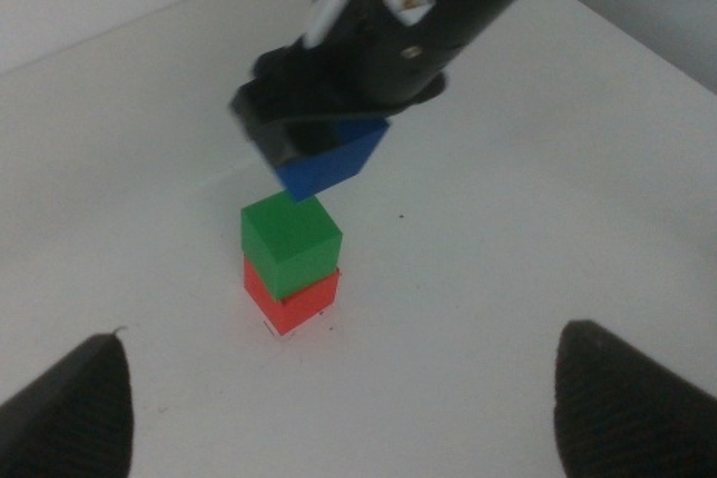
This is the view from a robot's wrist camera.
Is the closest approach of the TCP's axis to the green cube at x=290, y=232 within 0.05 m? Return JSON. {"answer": false}
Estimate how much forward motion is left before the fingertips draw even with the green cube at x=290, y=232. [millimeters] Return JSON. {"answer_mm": 324}
